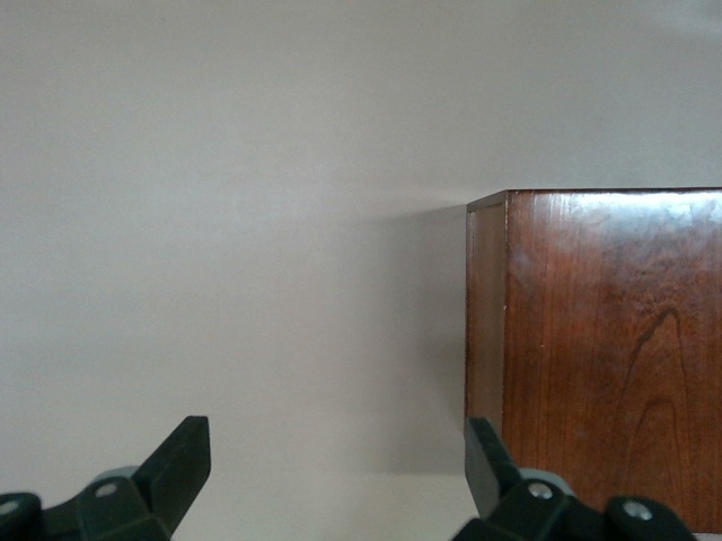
1. Which sits closer to the camera, the point at (473, 468) or the point at (185, 109), in this frame?
a: the point at (185, 109)
b: the point at (473, 468)
b
2. Would you say the point at (610, 435) is behind the point at (617, 510), depth-wise, from the camera's view?
a: No
b: Yes
b
3. If you measured straight from the point at (610, 435) to the point at (617, 510) with a ruler, what would you get?
a: 85.7 centimeters
b: 39.6 centimeters
c: 401.8 centimeters
d: 185.5 centimeters
b
4. Report the depth value at the point at (441, 125).
a: 61.4 centimeters
b: 36.3 centimeters
c: 103.6 centimeters
a
5. Tell me if the point at (132, 141) is nearer to the camera than 26 centimeters.
a: No
b: Yes
a
